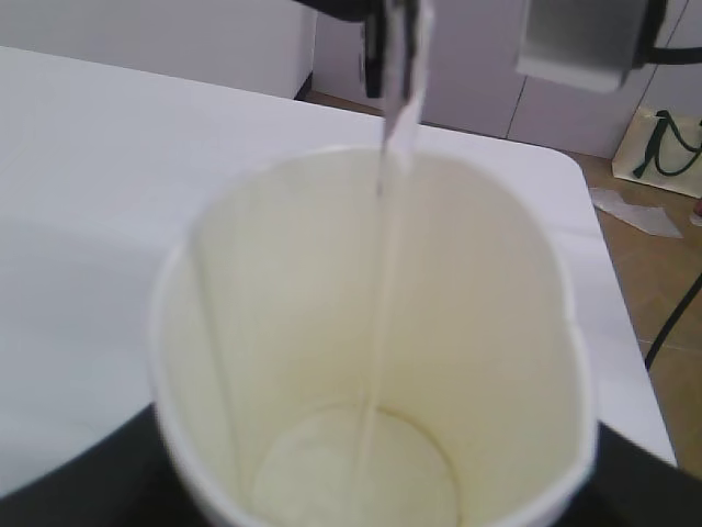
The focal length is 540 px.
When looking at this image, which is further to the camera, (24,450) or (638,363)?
(638,363)

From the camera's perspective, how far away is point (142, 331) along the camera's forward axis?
0.28 metres

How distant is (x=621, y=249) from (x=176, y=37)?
1.40m

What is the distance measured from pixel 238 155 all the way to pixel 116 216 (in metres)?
0.11

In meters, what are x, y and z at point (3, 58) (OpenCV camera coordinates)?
(-0.321, -0.173, 0.503)

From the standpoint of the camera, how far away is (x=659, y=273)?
1.60 m

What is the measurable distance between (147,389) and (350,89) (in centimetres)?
199.1

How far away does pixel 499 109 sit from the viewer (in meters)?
2.03

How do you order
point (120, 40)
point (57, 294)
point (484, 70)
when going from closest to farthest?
point (57, 294), point (120, 40), point (484, 70)

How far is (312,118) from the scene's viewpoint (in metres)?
0.49

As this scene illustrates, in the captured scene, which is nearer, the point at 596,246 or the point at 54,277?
the point at 54,277

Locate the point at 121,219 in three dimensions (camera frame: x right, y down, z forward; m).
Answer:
(-0.146, -0.017, 0.344)

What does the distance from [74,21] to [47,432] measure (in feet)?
2.06

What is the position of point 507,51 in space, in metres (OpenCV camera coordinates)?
(0.546, -0.681, 1.903)

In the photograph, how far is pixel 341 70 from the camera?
208.3 cm

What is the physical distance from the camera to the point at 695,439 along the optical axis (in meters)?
1.14

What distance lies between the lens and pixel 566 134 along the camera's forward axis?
2.07 meters

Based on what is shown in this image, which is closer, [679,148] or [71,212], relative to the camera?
[71,212]

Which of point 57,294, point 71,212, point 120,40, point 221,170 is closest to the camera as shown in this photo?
point 57,294

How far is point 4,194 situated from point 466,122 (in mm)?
1913

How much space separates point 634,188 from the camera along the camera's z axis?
6.507 ft

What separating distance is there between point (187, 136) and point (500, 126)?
1.82 m

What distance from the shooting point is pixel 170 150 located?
41.3cm
